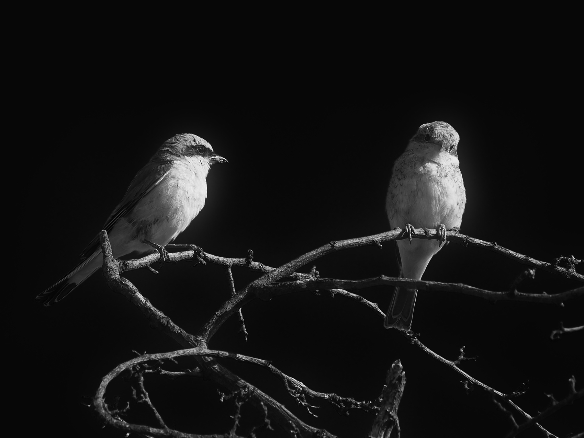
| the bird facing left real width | 0.050 m |
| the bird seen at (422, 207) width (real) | 0.053 m |
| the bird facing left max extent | 0.167 m |
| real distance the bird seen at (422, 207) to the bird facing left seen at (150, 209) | 0.196 m |
